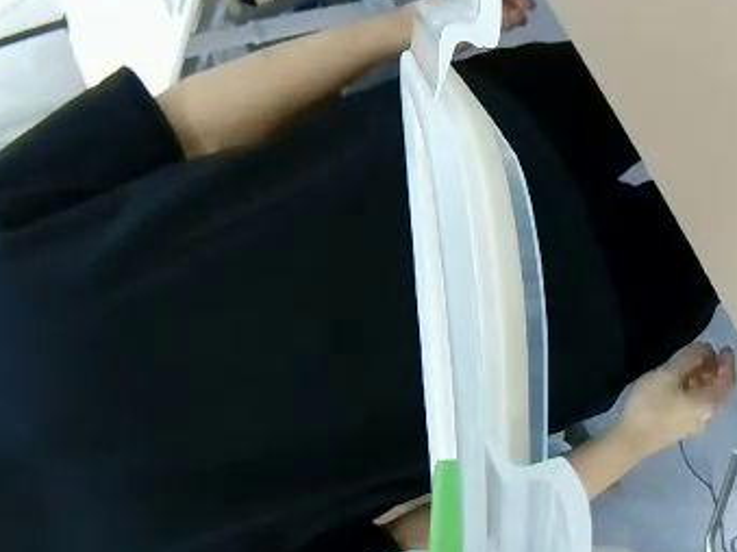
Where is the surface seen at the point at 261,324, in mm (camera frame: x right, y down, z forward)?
(-70, 32, 515)

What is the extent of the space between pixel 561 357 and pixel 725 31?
292 mm

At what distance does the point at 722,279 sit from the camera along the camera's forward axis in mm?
507

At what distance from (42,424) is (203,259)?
5.99 inches

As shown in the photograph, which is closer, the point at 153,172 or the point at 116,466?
the point at 116,466

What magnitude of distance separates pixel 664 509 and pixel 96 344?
1871 millimetres

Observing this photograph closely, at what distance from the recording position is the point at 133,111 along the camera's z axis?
1.887ft

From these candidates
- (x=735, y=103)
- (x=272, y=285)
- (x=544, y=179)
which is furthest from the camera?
(x=544, y=179)

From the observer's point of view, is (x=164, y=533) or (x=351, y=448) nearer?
(x=164, y=533)

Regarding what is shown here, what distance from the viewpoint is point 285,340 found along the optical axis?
518 millimetres

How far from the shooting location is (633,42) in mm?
493

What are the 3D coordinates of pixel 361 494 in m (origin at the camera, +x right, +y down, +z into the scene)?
(-0.006, 0.149, 0.527)

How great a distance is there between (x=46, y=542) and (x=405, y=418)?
0.26 meters

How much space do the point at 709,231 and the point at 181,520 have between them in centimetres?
40.2

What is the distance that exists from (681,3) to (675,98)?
0.216 feet

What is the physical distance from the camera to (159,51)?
123.2cm

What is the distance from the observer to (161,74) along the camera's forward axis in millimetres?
1260

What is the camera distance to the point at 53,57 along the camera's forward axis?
2555 mm

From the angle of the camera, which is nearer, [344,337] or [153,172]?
[344,337]

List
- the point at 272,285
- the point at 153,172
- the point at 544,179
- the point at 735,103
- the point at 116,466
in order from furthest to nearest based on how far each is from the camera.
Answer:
1. the point at 544,179
2. the point at 153,172
3. the point at 272,285
4. the point at 116,466
5. the point at 735,103

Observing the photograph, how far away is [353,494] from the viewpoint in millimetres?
523

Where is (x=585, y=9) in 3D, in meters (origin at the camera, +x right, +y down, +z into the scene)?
(0.148, -0.188, 0.515)

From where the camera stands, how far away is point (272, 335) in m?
0.52
